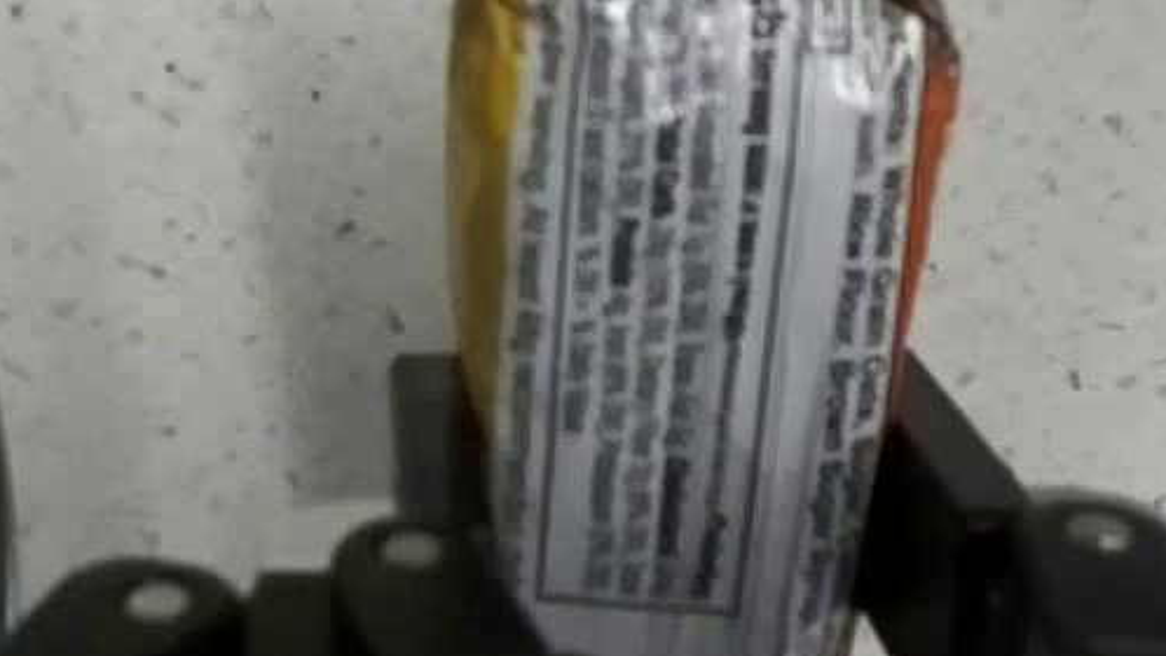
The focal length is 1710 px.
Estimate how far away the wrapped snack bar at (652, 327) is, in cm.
14.6
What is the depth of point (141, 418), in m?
0.241
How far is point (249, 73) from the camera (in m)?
0.226
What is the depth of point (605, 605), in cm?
15.0
